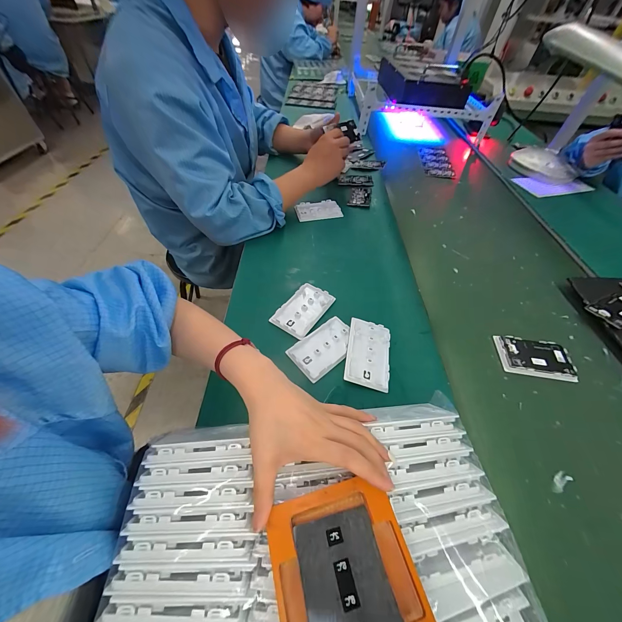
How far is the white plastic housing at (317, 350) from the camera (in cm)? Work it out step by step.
Endpoints: (298, 368), (349, 327)
Real size ≈ 10.1 cm
Size in pixels = √((349 - 298)² + (368 - 327)²) = 65 px
Focal length ≈ 260 px
Depth = focal length × real size / size in pixels = 260 × 10.1 / 65 = 40.4 cm
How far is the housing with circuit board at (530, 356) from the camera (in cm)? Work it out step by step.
Endpoints: (493, 336), (577, 381)
Real size ≈ 14.7 cm
Size in pixels = √((577 - 493)² + (381 - 336)²) = 95 px
Depth = focal length × real size / size in pixels = 260 × 14.7 / 95 = 40.2 cm
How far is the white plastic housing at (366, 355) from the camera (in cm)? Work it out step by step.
Endpoints: (372, 322), (364, 387)
Real size ≈ 9.5 cm
Size in pixels = √((372 - 364)² + (387 - 322)²) = 65 px
Depth = focal length × real size / size in pixels = 260 × 9.5 / 65 = 38.0 cm
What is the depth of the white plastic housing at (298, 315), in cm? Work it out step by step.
Endpoints: (320, 288), (284, 331)
Real size ≈ 9.5 cm
Size in pixels = √((320 - 284)² + (331 - 288)²) = 56 px
Depth = focal length × real size / size in pixels = 260 × 9.5 / 56 = 44.1 cm
